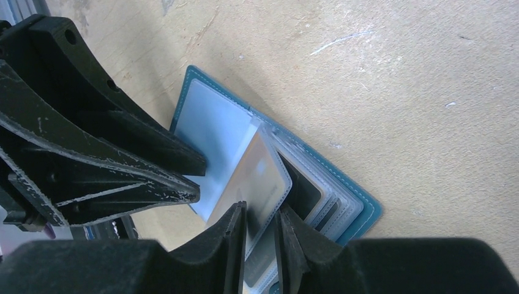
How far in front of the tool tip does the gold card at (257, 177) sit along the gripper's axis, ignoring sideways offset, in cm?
That'd be 2.1 cm.

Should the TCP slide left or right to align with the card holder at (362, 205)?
Right, that's it.

